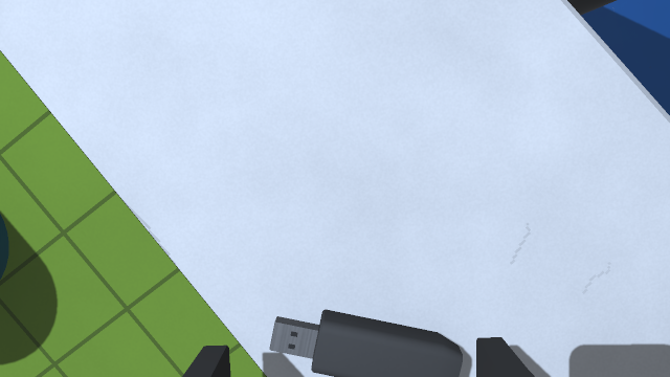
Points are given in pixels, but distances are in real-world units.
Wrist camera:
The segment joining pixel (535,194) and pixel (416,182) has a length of 3.2 centimetres.
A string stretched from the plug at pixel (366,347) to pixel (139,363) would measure 6.7 centimetres.
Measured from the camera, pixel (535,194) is 15.5 centimetres away.
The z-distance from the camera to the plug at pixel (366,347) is 14.9 centimetres.
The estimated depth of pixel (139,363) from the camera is 16.4 centimetres.
